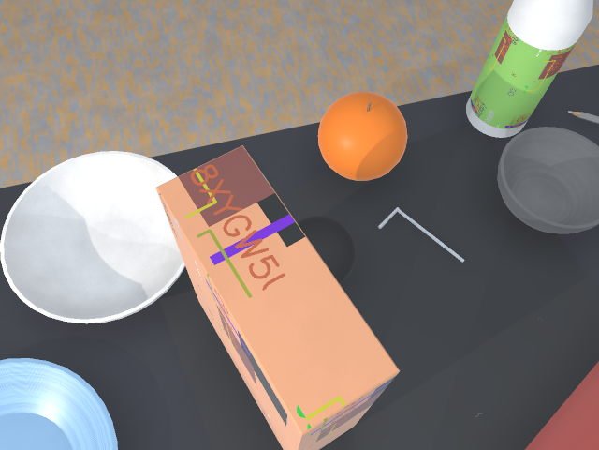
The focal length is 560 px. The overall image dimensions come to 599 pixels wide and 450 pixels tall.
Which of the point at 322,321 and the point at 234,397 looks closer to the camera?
the point at 322,321

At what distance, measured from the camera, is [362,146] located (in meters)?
0.488

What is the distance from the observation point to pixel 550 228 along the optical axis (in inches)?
19.16

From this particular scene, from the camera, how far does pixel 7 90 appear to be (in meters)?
1.557

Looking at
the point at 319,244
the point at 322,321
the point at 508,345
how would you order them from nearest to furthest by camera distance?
the point at 322,321
the point at 319,244
the point at 508,345

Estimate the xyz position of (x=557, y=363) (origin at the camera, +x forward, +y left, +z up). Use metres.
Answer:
(0.471, -0.219, -0.117)

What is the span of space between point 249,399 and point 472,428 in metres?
0.180

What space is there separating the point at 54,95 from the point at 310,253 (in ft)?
4.858

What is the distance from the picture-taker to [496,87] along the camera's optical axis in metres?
0.528

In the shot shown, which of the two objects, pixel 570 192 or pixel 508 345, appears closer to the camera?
pixel 508 345

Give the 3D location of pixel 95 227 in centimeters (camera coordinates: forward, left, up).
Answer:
(51.3, 18.8, -0.2)

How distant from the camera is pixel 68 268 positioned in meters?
0.492

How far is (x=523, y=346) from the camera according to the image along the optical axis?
47.7 centimetres

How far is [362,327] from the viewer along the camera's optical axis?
282 mm

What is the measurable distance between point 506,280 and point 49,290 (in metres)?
0.401

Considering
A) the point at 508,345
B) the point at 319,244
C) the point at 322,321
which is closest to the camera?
the point at 322,321

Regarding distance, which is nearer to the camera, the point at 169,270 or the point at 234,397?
the point at 234,397

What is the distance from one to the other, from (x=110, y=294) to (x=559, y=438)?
368mm

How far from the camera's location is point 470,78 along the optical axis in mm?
1630

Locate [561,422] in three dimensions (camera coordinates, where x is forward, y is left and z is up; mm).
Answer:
(417, -196, -148)

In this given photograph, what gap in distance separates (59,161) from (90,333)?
1110mm

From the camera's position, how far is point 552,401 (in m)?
0.456

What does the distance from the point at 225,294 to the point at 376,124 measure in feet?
0.848
